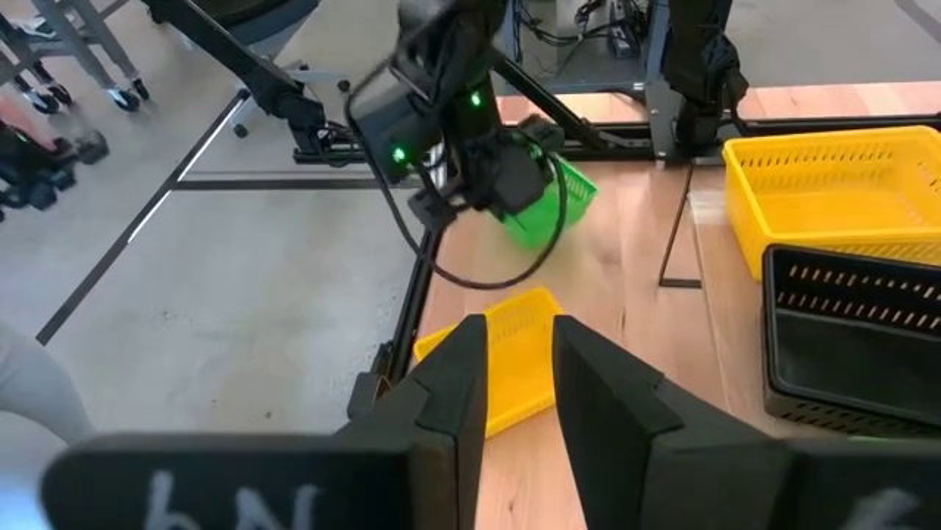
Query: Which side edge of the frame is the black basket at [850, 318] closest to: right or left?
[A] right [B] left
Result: [A] right
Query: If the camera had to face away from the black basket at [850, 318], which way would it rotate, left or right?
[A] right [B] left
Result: [B] left
